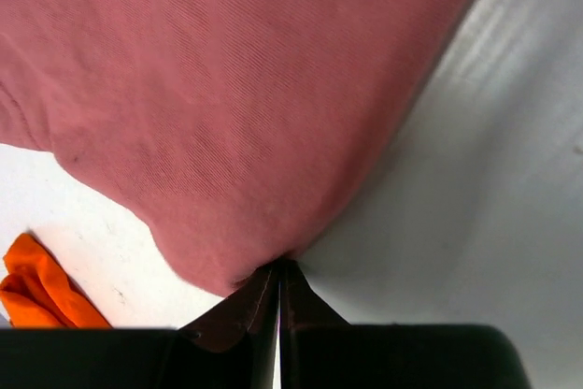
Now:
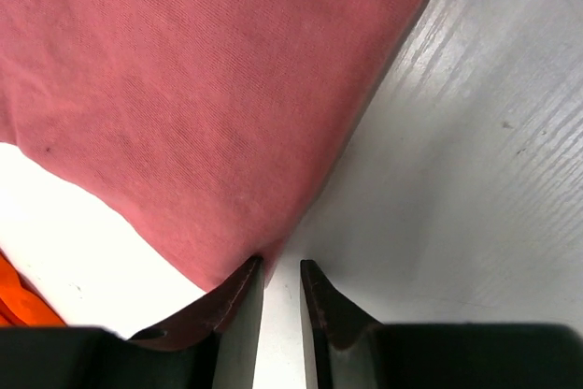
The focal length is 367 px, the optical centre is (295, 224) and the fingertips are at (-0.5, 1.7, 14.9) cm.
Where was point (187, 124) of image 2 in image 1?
[208, 131]
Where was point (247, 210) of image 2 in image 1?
[276, 222]
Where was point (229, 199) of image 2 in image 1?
[255, 211]
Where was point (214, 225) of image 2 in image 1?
[239, 239]
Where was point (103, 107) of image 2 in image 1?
[125, 114]
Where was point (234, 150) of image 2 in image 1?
[258, 158]
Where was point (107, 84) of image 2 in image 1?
[131, 90]
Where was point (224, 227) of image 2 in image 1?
[251, 240]
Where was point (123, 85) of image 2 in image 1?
[145, 90]
